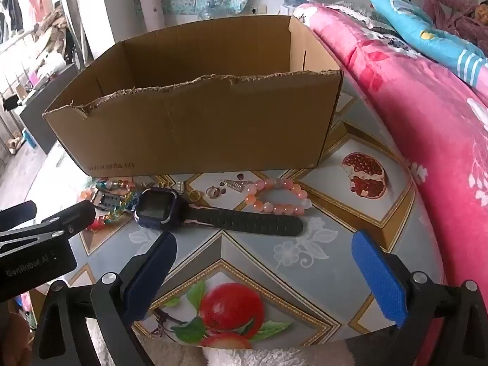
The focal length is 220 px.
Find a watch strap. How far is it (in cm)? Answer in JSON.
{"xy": [226, 219], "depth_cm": 19.3}
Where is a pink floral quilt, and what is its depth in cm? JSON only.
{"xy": [447, 135], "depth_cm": 22.9}
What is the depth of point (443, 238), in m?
0.198
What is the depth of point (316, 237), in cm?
18.5
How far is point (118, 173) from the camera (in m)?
0.223
